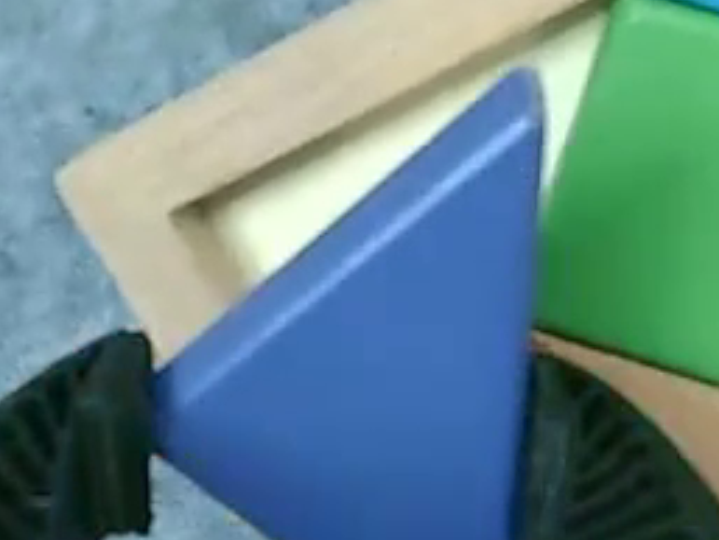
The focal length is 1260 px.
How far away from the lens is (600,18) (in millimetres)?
124

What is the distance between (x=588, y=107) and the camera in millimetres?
123

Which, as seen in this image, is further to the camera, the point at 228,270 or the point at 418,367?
the point at 228,270

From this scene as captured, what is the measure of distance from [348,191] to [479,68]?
20 mm

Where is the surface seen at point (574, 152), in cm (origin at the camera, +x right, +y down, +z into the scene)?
(2.1, -1.2, 12.5)

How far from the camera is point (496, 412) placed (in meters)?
0.118

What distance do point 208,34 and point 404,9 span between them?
0.025m

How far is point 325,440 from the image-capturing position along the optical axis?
12.1cm

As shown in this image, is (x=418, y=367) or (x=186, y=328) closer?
(x=418, y=367)

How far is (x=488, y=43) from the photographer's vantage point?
0.399 ft

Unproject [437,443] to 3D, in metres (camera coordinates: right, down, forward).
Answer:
(0.007, 0.016, 0.120)

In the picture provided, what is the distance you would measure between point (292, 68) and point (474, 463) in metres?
0.042

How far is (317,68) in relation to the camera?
125 millimetres

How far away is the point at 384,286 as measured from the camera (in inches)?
4.40

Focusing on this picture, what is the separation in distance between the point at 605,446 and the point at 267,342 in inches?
1.22

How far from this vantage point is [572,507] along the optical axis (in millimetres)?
106

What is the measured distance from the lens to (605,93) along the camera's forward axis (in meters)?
0.122

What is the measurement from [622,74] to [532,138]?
0.021 m

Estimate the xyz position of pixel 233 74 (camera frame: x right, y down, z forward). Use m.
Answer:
(-0.013, -0.020, 0.128)
